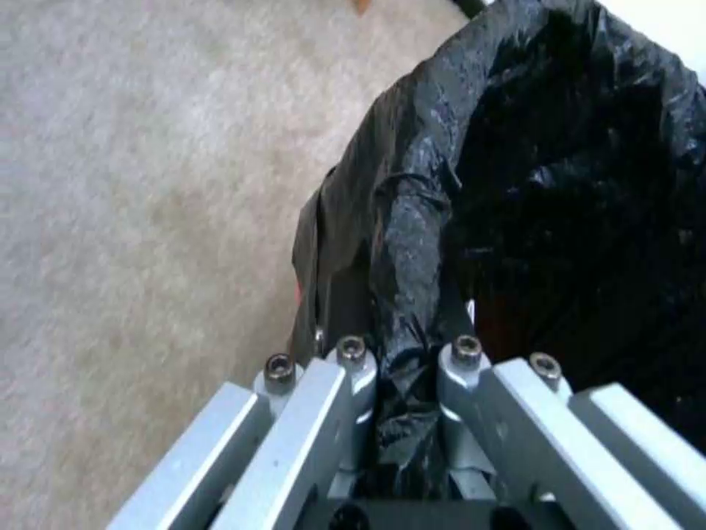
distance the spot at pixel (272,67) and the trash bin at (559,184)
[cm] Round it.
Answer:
42
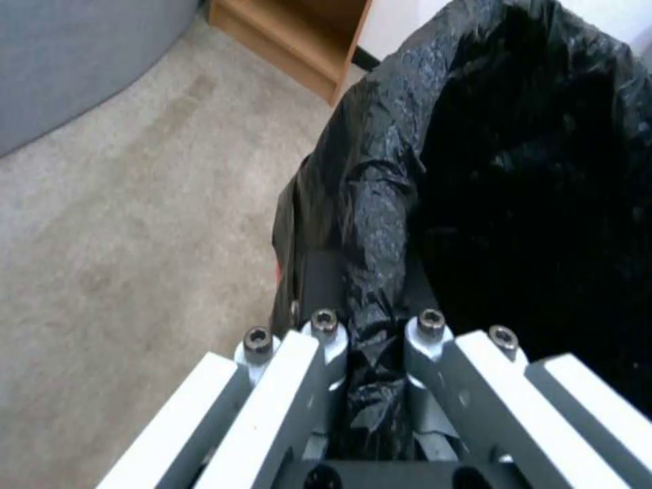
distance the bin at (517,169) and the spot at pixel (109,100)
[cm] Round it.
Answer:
69
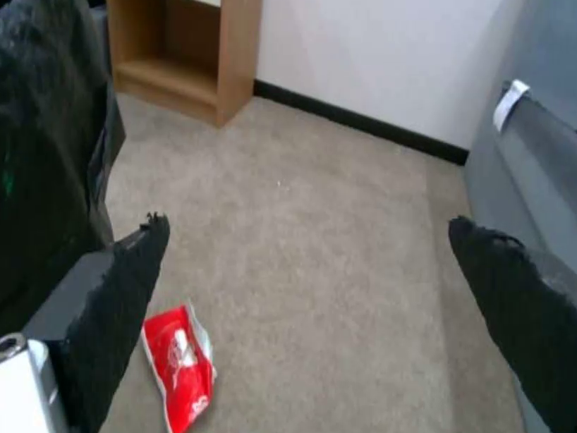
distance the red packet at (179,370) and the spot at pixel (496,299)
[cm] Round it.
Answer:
45
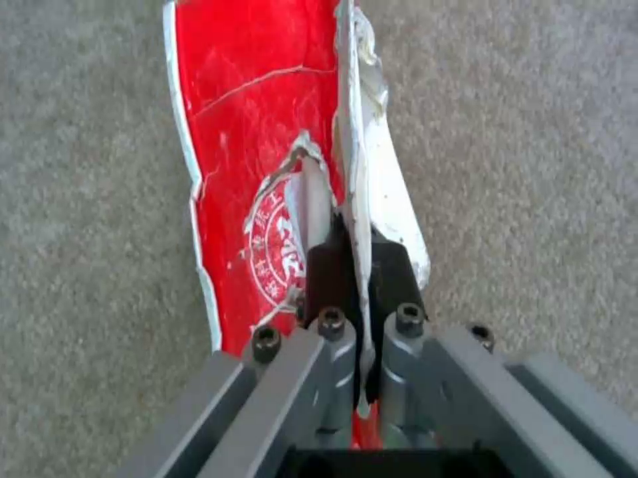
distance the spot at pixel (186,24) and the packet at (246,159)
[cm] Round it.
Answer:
5
